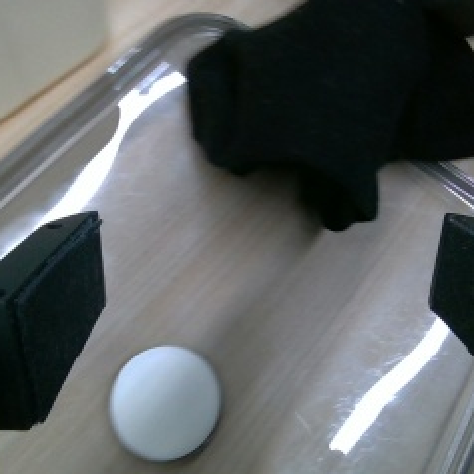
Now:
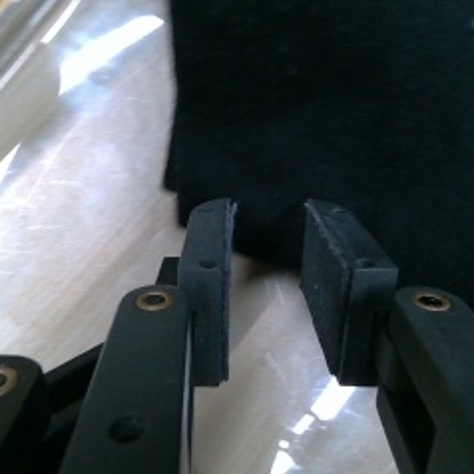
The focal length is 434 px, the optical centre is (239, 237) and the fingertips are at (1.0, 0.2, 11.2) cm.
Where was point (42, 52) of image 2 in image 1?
[115, 99]
